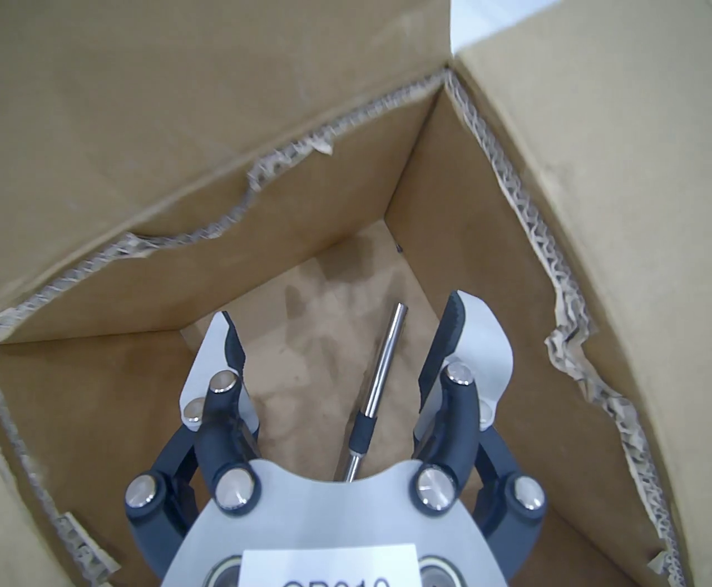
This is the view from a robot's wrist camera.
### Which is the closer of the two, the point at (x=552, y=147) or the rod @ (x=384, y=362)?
the point at (x=552, y=147)

